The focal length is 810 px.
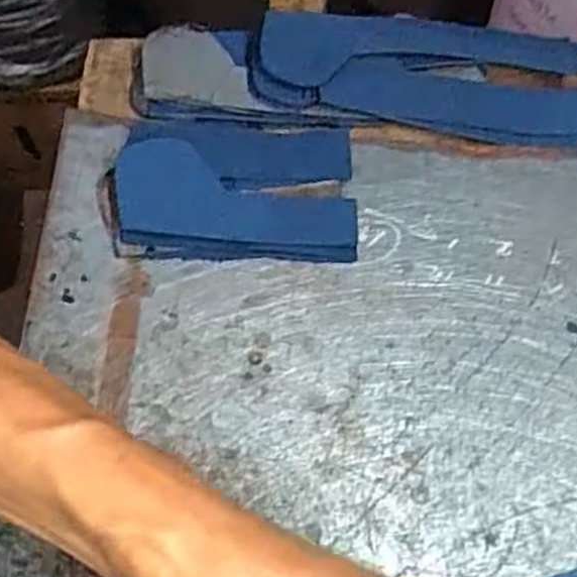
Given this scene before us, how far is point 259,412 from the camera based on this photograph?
42.8cm

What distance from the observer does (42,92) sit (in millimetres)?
1351

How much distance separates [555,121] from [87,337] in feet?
1.057

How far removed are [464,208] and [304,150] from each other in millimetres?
104

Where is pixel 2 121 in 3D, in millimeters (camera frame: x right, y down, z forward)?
(-492, -288, 1393)

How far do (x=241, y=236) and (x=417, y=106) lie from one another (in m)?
0.146

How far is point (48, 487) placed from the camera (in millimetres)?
250

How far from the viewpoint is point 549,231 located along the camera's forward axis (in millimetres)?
486

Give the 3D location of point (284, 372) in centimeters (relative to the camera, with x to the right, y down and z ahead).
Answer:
(-0.2, 4.6, 43.9)

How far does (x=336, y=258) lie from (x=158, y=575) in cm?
26.2

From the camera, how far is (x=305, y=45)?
19.75 inches

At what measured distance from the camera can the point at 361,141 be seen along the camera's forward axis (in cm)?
51.2

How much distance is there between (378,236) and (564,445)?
6.14 inches

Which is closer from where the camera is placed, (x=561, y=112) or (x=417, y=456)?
(x=417, y=456)

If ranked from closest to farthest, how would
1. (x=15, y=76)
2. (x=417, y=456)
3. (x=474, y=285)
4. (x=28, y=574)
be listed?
(x=28, y=574) → (x=417, y=456) → (x=474, y=285) → (x=15, y=76)

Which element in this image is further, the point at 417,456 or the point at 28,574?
the point at 417,456

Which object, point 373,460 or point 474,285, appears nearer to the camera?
point 373,460

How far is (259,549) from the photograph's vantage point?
0.804 feet

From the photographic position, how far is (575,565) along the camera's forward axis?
1.302ft

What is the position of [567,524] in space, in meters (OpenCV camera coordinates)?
(0.141, 0.119, 0.407)

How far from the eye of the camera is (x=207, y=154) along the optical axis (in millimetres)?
496

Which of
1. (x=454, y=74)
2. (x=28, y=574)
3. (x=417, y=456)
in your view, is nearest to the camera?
(x=28, y=574)

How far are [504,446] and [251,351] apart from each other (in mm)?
144
